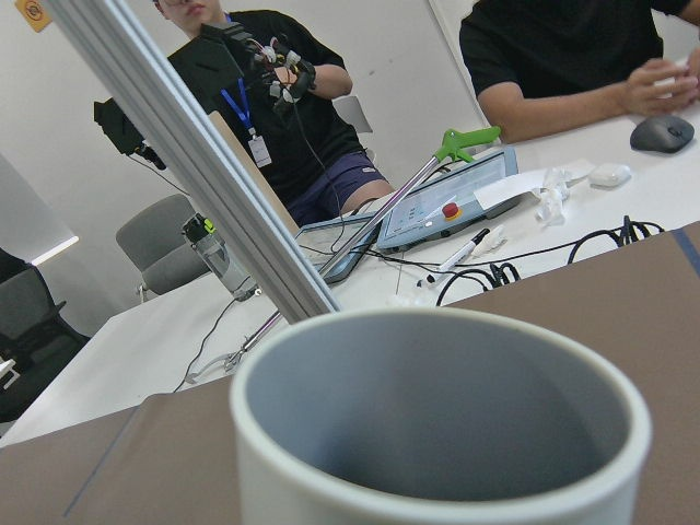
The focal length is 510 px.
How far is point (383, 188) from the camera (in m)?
1.434
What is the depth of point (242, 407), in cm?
10.9
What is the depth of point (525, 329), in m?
0.131
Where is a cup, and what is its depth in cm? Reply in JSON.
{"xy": [407, 416], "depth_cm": 15.0}
